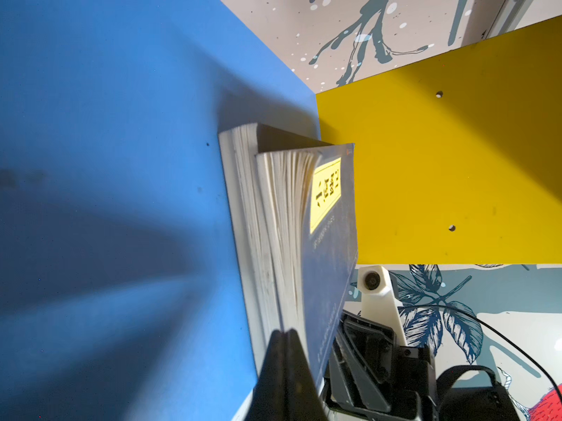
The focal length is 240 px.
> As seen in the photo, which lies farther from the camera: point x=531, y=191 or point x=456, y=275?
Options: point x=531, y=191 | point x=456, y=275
point x=456, y=275
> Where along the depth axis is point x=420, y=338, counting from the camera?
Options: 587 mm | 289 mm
587 mm
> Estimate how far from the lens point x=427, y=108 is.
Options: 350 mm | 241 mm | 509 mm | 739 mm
241 mm
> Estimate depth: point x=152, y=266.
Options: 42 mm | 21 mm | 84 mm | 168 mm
84 mm
